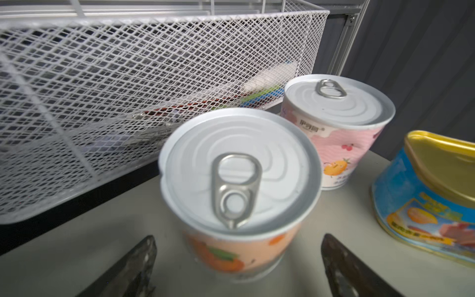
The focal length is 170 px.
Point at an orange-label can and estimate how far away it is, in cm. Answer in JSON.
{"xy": [239, 180], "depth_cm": 7.1}
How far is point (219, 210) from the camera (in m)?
0.06
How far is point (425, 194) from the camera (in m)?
0.09
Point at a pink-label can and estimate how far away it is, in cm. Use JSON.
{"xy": [339, 108], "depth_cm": 12.0}
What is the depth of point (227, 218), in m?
0.06
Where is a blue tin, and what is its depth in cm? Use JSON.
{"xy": [421, 213], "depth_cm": 9.8}
